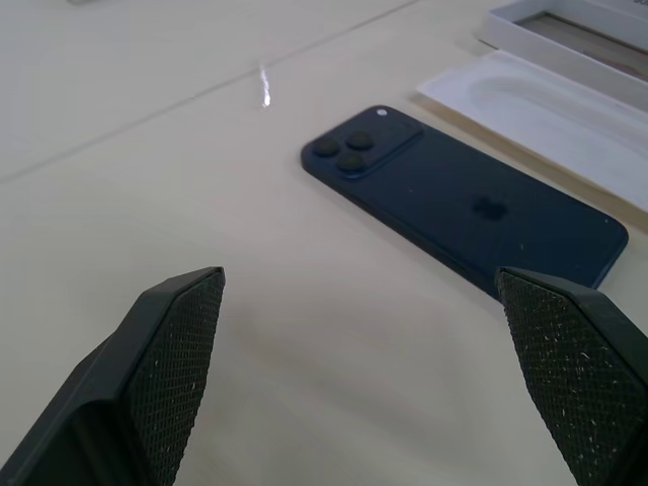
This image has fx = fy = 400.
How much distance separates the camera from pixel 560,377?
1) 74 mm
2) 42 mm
1
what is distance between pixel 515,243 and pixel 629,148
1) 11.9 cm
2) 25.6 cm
1
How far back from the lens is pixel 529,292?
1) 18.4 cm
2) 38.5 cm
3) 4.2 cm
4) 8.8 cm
4
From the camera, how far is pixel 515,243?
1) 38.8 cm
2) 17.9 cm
2
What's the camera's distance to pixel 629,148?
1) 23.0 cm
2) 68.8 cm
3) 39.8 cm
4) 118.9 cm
1
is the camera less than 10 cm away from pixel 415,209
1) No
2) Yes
1
